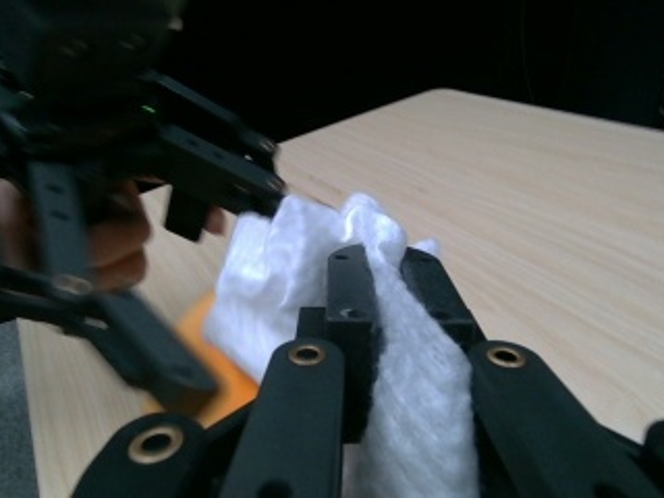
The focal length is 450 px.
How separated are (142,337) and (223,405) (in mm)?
27

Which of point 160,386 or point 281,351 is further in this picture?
point 160,386

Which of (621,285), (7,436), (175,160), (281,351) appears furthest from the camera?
(7,436)

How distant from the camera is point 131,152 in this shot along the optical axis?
163 millimetres

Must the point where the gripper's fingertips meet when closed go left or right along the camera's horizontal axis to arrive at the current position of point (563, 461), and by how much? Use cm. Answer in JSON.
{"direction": "right", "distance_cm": 1.6}

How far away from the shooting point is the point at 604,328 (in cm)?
25.8

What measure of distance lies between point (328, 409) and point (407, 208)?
1.172 feet

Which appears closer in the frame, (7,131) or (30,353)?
(7,131)

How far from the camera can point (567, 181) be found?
406 mm

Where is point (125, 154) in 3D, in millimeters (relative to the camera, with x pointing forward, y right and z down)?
(163, -75, -34)

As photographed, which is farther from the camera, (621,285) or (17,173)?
(621,285)

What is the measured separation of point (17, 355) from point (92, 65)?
4.899 ft

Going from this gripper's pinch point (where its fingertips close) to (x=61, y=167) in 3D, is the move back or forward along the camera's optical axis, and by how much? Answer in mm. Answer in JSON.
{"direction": "forward", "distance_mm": 26}

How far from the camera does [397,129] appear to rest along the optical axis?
570 mm

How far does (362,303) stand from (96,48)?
13.1 cm

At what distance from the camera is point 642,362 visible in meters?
0.24

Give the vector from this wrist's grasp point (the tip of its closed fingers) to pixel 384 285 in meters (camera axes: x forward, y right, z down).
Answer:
(-0.025, 0.001, 0.000)

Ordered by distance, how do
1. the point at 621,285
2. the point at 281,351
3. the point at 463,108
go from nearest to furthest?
the point at 281,351 → the point at 621,285 → the point at 463,108

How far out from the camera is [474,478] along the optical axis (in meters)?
0.06

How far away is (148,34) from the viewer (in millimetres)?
155

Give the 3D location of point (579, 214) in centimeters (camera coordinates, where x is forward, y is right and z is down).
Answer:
(35.9, 19.9, -2.7)

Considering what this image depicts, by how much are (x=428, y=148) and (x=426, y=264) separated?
0.43 metres

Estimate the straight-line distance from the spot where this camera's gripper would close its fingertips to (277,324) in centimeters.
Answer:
2.6

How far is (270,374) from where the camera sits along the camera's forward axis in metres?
0.06

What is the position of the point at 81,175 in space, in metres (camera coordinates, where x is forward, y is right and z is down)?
(0.152, -0.085, -0.025)

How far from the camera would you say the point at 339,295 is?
0.260ft
